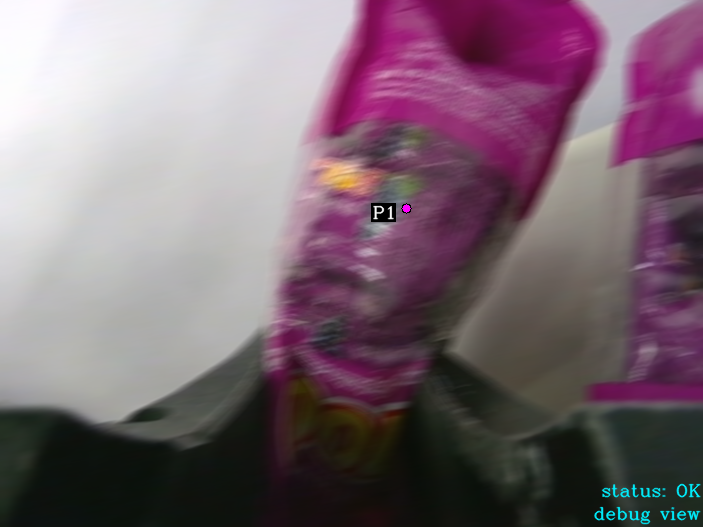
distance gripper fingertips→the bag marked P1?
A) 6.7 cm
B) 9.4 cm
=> A
